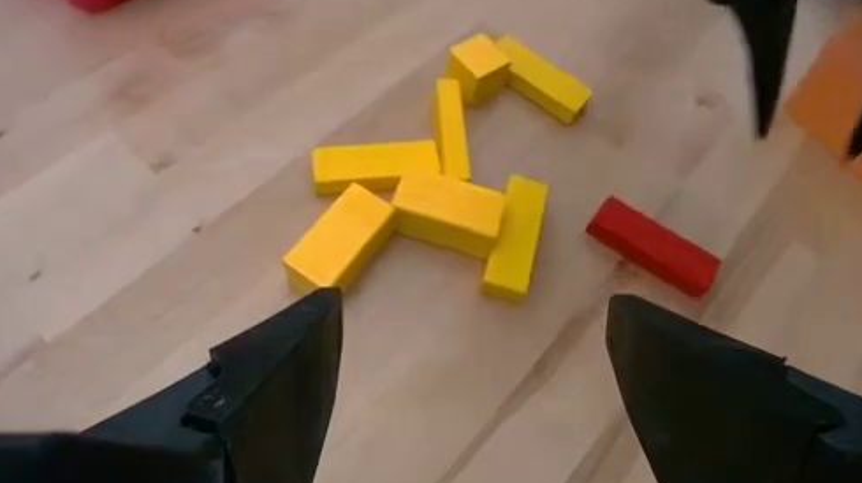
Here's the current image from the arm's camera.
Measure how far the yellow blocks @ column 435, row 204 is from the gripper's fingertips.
About 20.7 cm.
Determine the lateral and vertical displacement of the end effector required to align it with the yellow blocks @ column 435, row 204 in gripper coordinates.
Left 0.3 cm / down 4.1 cm.
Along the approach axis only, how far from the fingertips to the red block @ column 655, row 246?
About 21.2 cm.
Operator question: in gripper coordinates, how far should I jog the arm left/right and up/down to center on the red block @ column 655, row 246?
Right 12.6 cm / down 7.0 cm.
